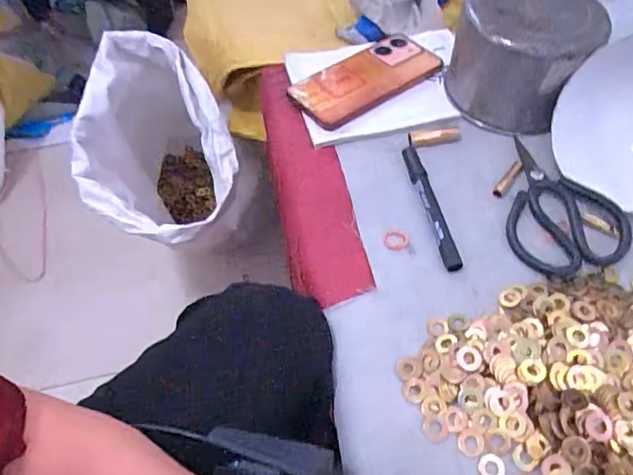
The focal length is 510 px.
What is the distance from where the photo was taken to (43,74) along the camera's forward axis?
108.2 centimetres

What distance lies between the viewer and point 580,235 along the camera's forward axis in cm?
39.8

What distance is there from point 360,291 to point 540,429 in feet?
0.51

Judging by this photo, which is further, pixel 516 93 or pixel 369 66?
pixel 369 66

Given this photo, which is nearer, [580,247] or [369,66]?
[580,247]

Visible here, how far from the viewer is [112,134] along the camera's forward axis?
0.70m

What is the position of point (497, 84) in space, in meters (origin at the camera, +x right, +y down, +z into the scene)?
(0.166, -0.140, 0.461)

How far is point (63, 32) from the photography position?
3.456 feet

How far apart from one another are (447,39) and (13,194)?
0.81 m

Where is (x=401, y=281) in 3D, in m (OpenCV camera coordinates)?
(0.068, 0.035, 0.404)

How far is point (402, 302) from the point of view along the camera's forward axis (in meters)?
0.39

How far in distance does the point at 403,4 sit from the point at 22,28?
746mm

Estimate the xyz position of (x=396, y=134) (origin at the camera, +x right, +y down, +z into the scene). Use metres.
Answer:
(0.078, -0.099, 0.493)

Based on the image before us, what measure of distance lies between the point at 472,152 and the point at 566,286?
159mm

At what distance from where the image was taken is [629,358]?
12.48 inches

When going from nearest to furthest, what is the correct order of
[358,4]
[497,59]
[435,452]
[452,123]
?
[435,452] < [497,59] < [452,123] < [358,4]

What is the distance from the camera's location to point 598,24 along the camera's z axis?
0.41m

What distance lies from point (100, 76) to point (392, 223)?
460 mm

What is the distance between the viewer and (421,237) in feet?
1.39

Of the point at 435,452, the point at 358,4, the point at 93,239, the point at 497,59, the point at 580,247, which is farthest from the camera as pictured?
the point at 93,239

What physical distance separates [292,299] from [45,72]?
0.96 m

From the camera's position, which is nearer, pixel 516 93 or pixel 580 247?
pixel 580 247

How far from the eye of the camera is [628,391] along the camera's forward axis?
310mm
